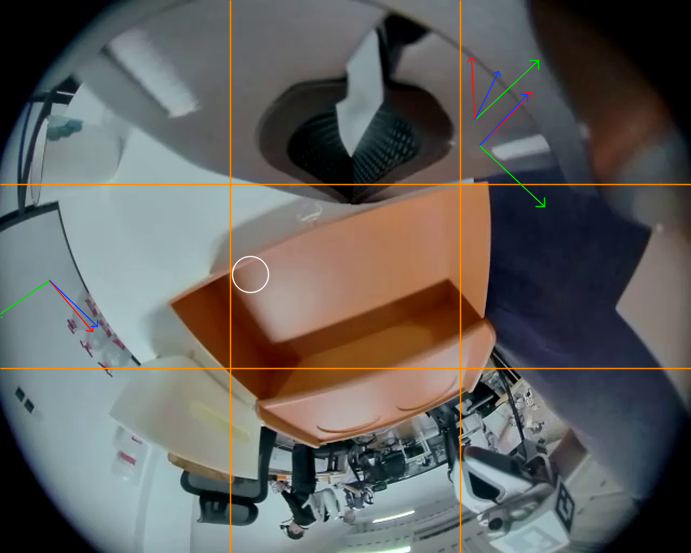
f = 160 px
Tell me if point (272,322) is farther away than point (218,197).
Yes.

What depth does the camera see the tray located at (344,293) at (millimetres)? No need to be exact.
Around 157 millimeters.

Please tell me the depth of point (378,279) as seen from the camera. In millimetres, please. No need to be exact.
Around 156 millimeters.

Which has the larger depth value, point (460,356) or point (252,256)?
Point (460,356).

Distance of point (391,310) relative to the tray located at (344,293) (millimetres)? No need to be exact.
Around 58 millimeters.

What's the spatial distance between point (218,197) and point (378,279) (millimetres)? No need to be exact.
Around 161 millimeters.

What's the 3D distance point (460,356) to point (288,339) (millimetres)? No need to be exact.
Around 184 millimeters.

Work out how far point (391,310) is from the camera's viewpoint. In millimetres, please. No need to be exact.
Around 174 millimeters.

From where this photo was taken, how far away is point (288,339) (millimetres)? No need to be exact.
Around 170 millimeters.

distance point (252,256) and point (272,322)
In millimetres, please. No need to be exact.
Around 96 millimeters.

